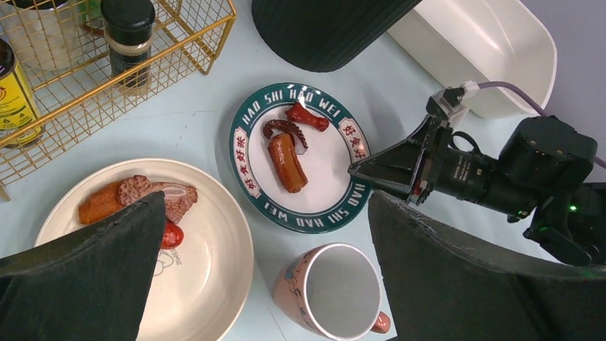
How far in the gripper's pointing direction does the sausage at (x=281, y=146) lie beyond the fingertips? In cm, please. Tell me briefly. The approach-axis offset between the TCP and the sausage at (x=281, y=146) is 19.9 cm.
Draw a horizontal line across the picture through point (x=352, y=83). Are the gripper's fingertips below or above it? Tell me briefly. The gripper's fingertips appear below point (x=352, y=83) in the picture.
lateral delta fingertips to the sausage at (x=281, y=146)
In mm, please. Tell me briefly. The off-center distance of the sausage at (x=281, y=146) from the gripper centerline is 15 mm right.
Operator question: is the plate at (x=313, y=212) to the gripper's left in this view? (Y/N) N
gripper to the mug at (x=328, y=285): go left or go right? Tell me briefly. Measured against the claw, the mug at (x=328, y=285) lies right.
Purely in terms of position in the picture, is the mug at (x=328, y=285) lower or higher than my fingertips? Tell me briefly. The mug at (x=328, y=285) is lower in the picture.
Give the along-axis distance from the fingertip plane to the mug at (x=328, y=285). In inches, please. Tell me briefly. The approach depth from the fingertips to the mug at (x=328, y=285) is about 1.9 in.
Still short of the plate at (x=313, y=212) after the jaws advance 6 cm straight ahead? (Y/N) Y
